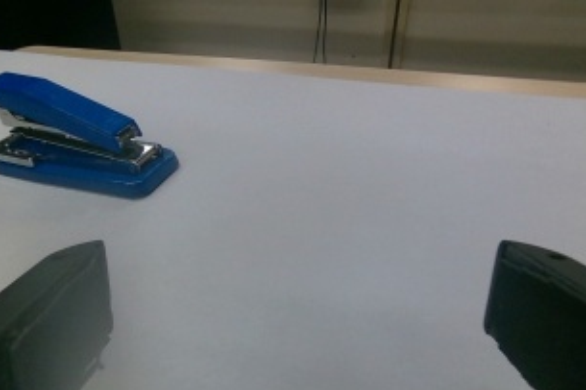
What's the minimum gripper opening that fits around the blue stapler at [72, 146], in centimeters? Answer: 5.9
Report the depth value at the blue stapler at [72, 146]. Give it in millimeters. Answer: 271
